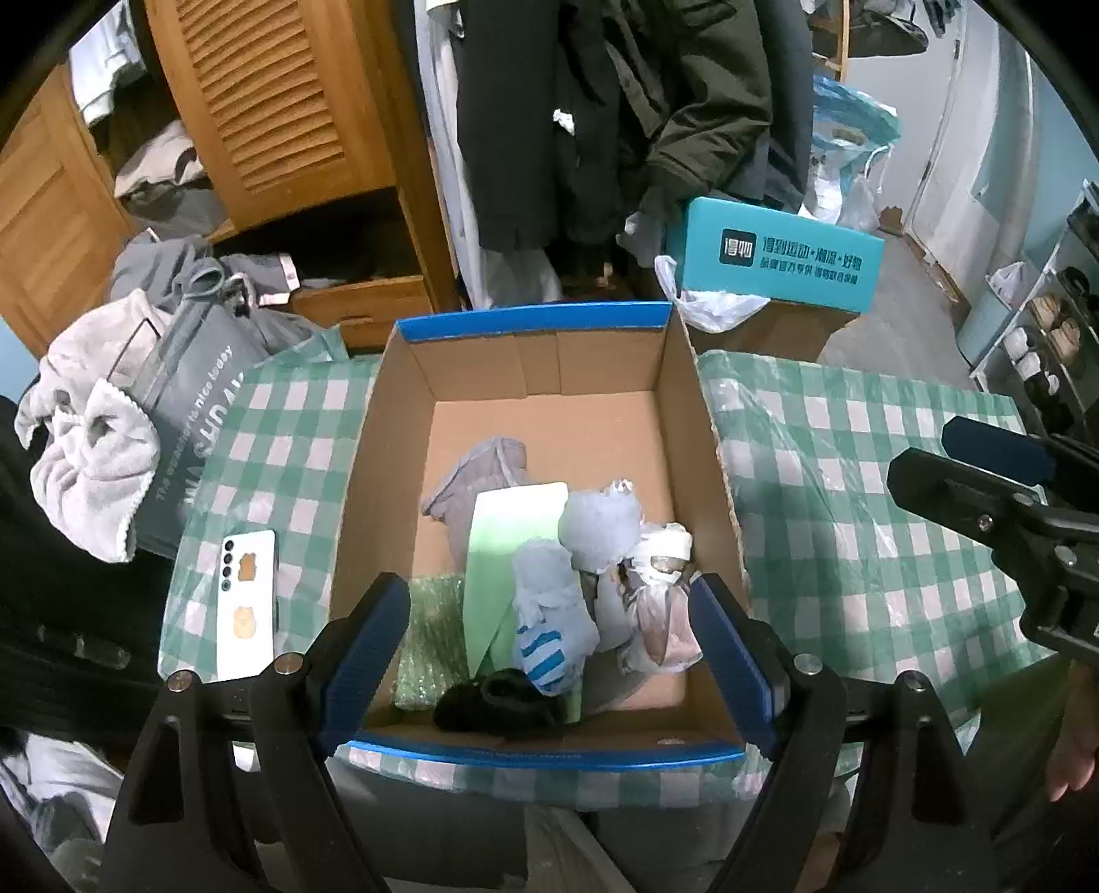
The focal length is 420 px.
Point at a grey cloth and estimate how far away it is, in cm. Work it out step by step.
Location: (474, 475)
Endpoints: (445, 533), (519, 441)
Apparent span = sqrt((519 - 445)^2 + (533 - 441)^2) = 118 px
Actual span ≈ 8.8 cm
Distance = focal length * actual span / apparent span = 420 * 8.8 / 118 = 31.3 cm
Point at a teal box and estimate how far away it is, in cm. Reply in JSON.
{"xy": [777, 251], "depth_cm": 47.0}
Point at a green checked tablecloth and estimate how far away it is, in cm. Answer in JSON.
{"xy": [845, 481], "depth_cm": 33.8}
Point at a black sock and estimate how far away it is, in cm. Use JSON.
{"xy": [502, 698], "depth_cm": 22.1}
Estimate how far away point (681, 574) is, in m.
0.265
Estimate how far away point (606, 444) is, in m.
0.370
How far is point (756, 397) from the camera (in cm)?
36.7
